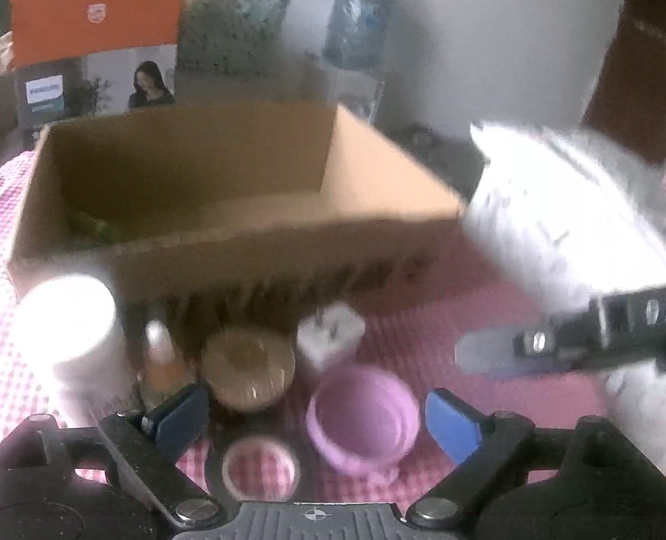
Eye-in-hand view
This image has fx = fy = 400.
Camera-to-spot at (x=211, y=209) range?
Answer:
That's 40.1 centimetres.
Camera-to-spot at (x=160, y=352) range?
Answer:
That's 16.4 centimetres.
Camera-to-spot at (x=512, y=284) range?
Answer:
That's 41.1 centimetres.
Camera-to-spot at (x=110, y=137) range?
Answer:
That's 31.4 centimetres.
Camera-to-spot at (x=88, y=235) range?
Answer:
That's 32.4 centimetres.
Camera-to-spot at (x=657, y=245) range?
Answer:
That's 49.3 centimetres.
